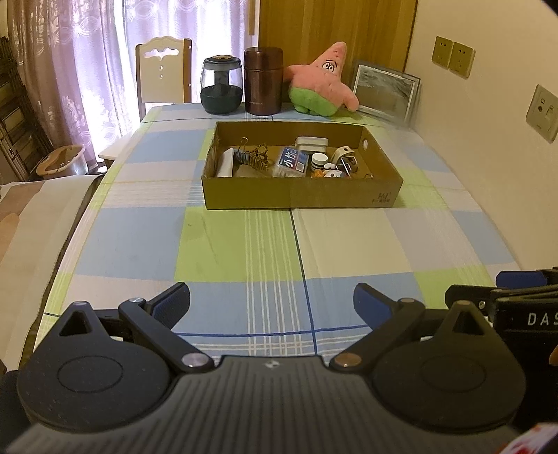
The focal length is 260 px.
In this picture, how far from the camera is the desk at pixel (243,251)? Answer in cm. The camera is separated from the desk at pixel (243,251) by 37.5 cm.
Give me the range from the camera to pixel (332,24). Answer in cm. The camera sees pixel (332,24) at a depth of 61.3 cm.
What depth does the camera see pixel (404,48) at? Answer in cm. Looking through the camera, pixel (404,48) is about 65.8 cm away.
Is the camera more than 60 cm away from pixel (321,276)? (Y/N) N
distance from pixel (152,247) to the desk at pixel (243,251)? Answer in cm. The distance of pixel (152,247) from the desk at pixel (243,251) is about 14.0 cm.
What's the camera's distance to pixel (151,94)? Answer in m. In camera coordinates, pixel (151,94) has a depth of 1.277 m.
